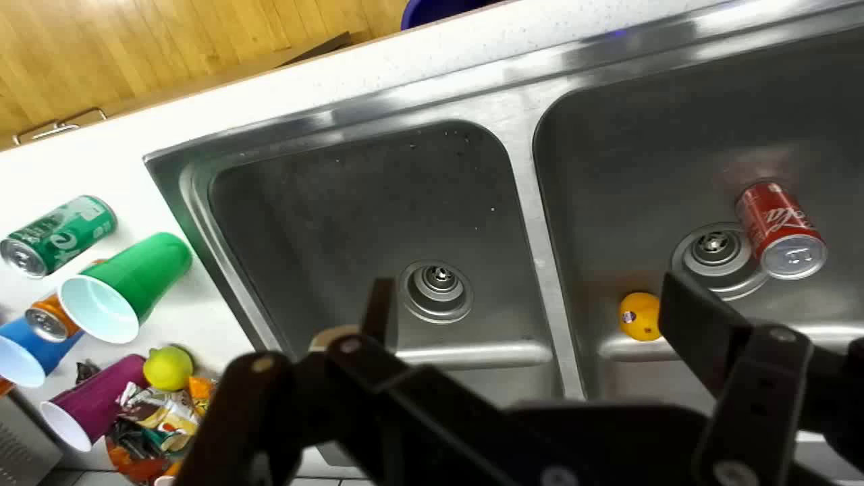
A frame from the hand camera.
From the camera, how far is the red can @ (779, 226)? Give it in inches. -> 18.8 in.
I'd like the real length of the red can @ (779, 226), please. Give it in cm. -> 11.4 cm.
